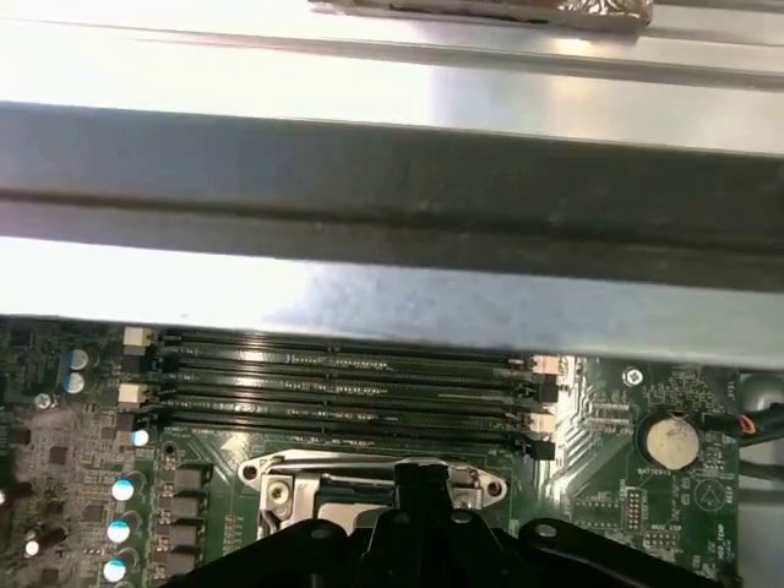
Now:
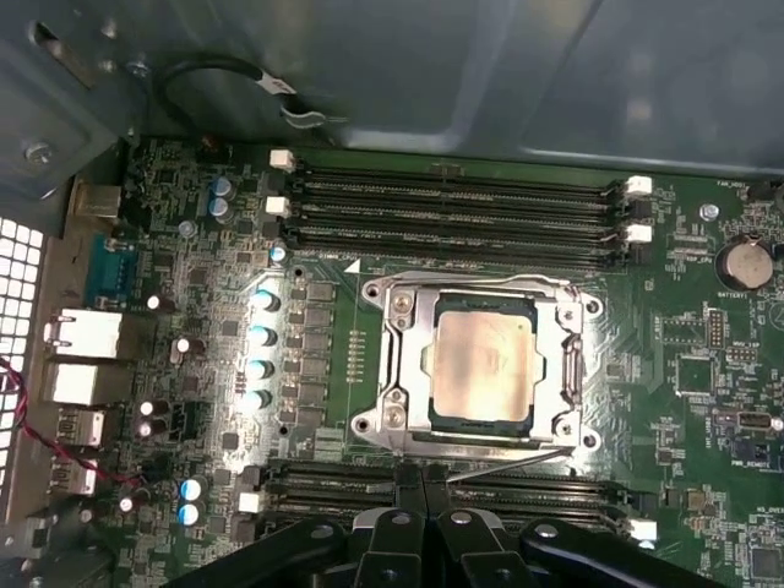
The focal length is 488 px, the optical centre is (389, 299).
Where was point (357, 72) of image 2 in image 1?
hidden
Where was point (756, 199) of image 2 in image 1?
hidden
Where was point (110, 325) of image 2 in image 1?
out of view
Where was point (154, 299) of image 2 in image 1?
[3, 492]
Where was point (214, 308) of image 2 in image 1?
[77, 490]
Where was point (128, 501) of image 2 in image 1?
out of view
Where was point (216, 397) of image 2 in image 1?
out of view
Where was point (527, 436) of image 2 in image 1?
out of view
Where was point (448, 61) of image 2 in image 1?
hidden
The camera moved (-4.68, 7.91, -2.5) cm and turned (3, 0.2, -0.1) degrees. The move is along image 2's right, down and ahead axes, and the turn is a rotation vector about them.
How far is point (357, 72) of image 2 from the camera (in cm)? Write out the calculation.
Same point in image 1: hidden, so can't triangulate
Estimated depth ≈ 16.7 cm
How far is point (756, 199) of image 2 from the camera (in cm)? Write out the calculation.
Same point in image 1: hidden, so can't triangulate
Estimated depth ≈ 21.5 cm
